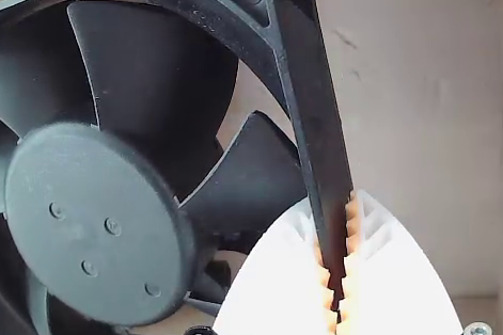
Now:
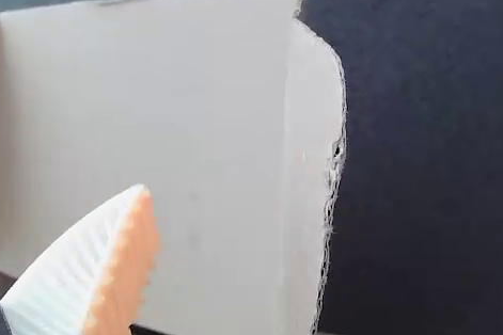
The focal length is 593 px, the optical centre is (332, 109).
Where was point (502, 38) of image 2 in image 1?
out of view
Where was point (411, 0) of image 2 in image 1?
out of view
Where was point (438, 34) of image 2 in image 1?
out of view
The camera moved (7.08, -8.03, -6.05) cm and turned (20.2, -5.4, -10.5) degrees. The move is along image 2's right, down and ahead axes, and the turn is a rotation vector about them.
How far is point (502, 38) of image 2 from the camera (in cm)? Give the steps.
Match in image 1: out of view, so can't triangulate
Depth by eye ≈ 28.6 cm
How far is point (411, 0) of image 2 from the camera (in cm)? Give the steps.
Match in image 1: out of view, so can't triangulate
Depth by eye ≈ 30.9 cm
